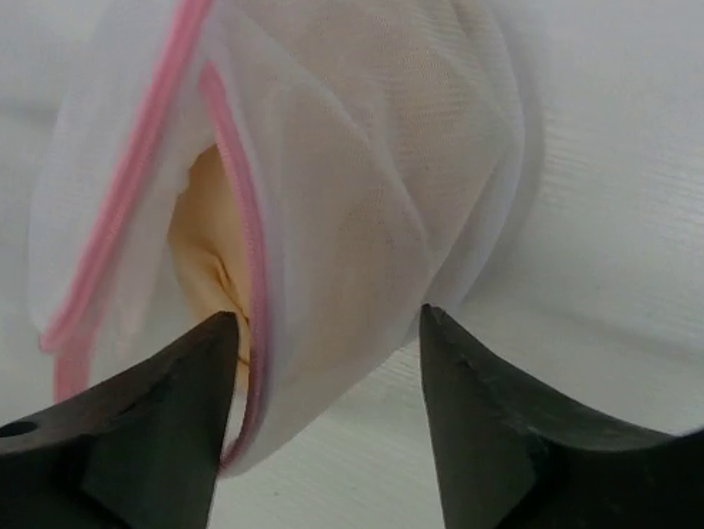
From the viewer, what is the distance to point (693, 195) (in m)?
0.201

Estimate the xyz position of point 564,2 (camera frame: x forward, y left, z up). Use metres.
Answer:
(0.212, -0.081, 0.100)

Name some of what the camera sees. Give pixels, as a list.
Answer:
- soft peach-beige bra [206, 238]

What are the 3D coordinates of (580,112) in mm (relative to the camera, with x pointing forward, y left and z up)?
(214, -87, 58)

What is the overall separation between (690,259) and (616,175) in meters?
0.040

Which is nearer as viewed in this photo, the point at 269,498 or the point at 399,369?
the point at 399,369

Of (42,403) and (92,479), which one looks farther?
(42,403)

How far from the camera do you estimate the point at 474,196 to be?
0.701 ft

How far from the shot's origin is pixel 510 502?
2.81 inches

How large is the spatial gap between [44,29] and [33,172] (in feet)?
0.281

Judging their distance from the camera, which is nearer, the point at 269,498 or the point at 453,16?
the point at 453,16

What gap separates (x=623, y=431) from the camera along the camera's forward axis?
0.073 meters

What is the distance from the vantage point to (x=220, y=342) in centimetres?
12.9

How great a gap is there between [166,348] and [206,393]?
0.045ft

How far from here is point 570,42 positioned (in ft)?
0.698

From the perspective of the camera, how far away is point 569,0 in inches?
8.32

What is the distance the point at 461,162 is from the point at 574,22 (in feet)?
0.232

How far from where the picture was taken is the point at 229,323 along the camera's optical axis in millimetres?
138
